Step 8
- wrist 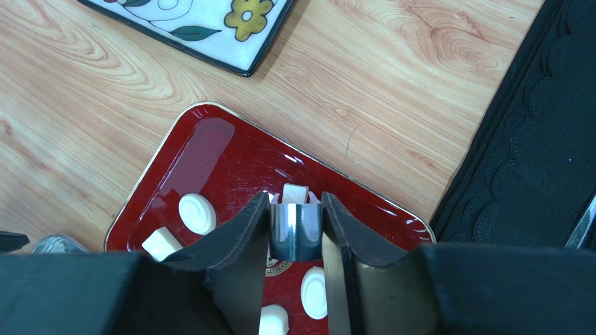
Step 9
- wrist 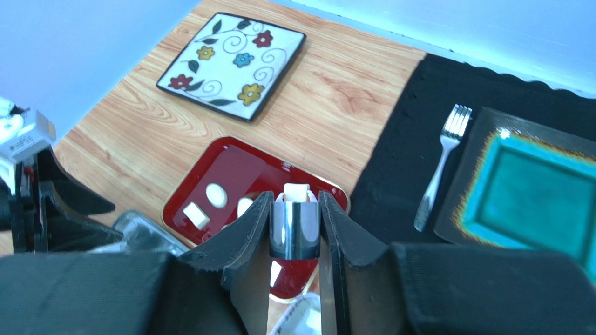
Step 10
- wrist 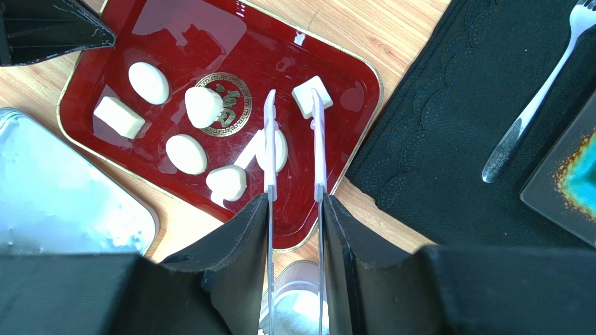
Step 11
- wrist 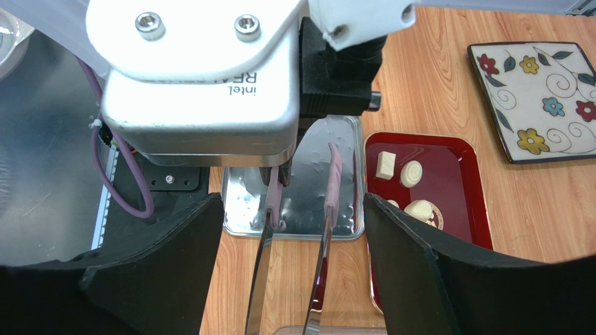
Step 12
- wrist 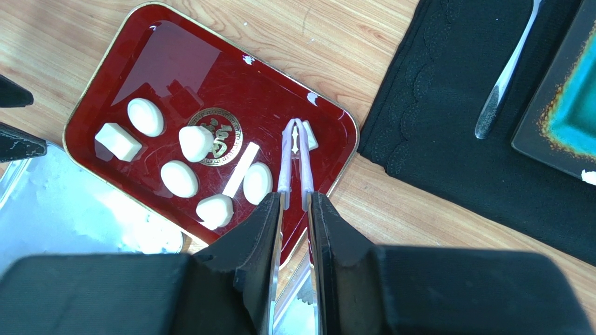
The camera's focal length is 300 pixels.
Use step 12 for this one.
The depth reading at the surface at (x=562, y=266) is twenty-seven centimetres.
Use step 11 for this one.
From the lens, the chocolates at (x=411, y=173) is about forty-one centimetres away.
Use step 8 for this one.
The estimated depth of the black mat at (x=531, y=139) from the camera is twenty-four centimetres.
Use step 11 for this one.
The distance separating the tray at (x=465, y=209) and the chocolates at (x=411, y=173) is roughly nine centimetres.
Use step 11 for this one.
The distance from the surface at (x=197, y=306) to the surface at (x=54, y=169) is thirty-eight centimetres.
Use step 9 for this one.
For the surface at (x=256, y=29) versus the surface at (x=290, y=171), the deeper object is the surface at (x=256, y=29).
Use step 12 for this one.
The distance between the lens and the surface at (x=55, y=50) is twenty-nine centimetres.
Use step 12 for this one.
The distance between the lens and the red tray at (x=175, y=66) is twenty-nine centimetres.
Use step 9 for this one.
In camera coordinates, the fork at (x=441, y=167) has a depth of forty-two centimetres.
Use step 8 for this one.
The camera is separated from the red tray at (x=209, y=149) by twenty-seven centimetres.
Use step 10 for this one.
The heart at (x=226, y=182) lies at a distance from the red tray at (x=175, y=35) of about fourteen centimetres.
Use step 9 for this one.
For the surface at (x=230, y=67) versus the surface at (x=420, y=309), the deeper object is the surface at (x=230, y=67).
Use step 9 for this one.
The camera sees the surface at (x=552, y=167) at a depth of thirty-nine centimetres.
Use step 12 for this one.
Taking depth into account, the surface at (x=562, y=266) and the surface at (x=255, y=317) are thirty-one centimetres apart.
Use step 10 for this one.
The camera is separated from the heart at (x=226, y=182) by twenty-four centimetres.
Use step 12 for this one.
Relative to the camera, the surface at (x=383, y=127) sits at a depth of twenty-seven centimetres.
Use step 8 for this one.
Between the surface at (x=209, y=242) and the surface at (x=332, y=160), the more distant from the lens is the surface at (x=332, y=160).
